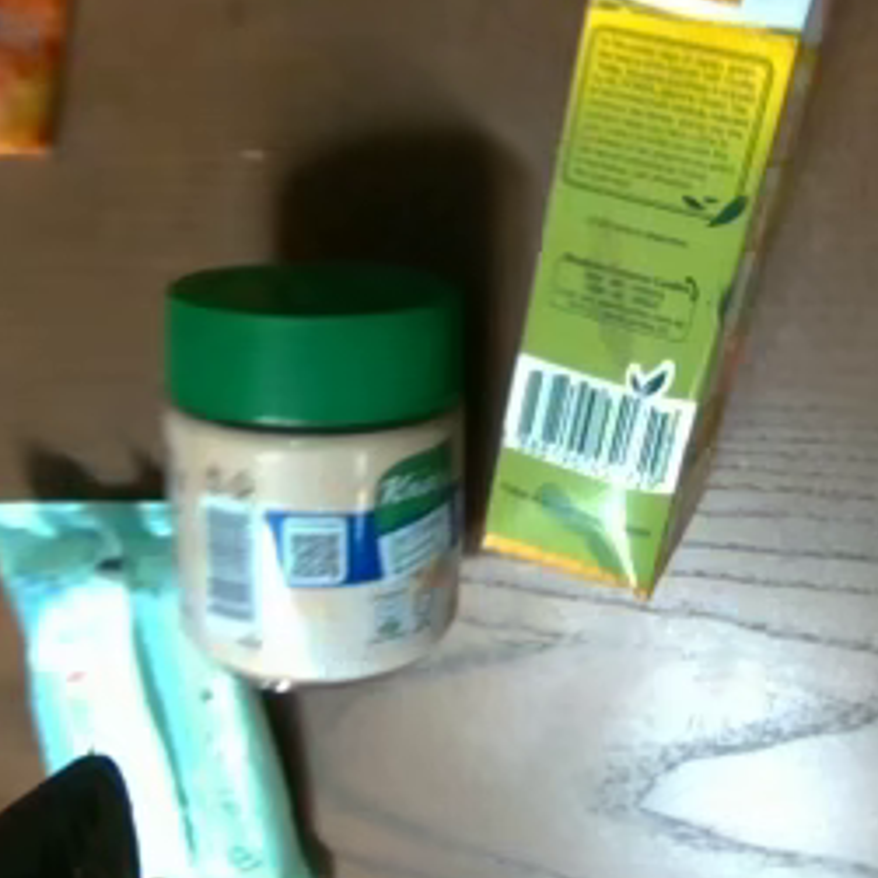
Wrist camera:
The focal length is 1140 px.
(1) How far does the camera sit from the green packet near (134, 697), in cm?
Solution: 30.8
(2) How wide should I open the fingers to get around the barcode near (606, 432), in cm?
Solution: 1.9
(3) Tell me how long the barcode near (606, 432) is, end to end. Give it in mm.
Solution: 34
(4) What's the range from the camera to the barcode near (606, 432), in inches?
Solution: 8.6
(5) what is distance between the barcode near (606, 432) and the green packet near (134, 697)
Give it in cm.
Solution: 16.8
